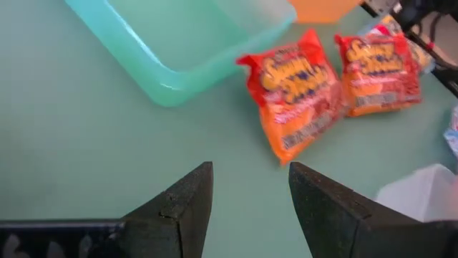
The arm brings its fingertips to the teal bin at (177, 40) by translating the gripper 0.07 m to the left, 0.06 m up and 0.19 m forward.
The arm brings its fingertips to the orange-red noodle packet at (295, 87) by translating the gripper 0.06 m to the right, 0.02 m up and 0.15 m forward.
